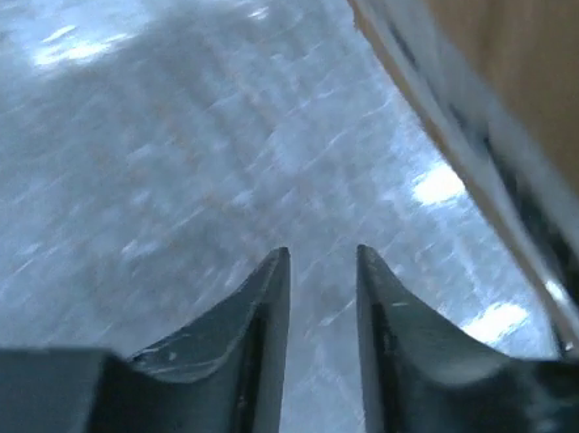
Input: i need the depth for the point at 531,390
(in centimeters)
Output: 3.6
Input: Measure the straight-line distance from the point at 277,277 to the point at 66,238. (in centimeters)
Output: 7.3
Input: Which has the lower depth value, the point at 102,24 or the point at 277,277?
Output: point at 277,277
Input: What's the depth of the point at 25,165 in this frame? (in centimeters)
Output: 16.0
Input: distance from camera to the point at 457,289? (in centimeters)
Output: 23.3
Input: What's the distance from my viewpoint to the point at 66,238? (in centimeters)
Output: 16.5
